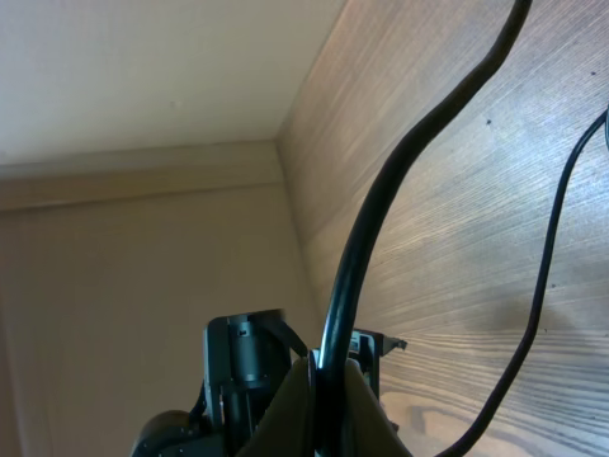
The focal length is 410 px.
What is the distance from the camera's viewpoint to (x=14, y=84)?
2.081ft

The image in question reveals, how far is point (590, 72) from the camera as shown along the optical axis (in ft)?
0.992

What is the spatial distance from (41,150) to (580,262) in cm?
90.9

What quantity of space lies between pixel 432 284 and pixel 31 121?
0.714 m

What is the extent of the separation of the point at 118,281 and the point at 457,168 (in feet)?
2.354

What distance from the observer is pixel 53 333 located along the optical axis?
0.826 m

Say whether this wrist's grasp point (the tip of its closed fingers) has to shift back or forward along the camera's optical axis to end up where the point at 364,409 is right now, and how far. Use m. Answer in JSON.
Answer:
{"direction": "back", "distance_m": 0.027}

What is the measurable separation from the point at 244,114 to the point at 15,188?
0.479 m

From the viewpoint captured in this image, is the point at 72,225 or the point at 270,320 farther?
the point at 72,225

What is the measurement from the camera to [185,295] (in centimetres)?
89.8

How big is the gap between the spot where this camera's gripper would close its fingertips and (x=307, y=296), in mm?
873

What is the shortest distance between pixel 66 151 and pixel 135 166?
0.130m

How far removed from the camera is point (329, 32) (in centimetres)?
67.7

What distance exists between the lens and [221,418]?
0.989 feet

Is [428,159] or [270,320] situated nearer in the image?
[270,320]

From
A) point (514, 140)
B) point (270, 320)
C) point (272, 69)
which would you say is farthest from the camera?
point (272, 69)

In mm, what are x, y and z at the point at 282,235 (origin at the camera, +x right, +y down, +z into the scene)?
(-51, 17, 978)

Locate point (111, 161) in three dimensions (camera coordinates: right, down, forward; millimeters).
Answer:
(-415, -143, 905)

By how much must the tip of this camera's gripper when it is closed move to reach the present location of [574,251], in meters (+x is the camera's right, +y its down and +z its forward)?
(0.227, -0.014, 0.245)

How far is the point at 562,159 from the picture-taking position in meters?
0.335

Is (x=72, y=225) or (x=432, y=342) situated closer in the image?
(x=432, y=342)

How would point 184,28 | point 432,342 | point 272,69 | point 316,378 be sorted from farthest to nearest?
point 272,69, point 184,28, point 432,342, point 316,378

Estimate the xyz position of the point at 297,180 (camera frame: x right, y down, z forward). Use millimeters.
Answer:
(-14, -106, 926)

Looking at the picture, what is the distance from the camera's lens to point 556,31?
1.054 ft

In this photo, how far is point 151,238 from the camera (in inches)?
35.55

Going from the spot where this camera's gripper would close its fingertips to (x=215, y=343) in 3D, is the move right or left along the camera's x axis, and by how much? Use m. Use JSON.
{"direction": "left", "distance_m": 0.075}

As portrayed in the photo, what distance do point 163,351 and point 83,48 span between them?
57.5cm
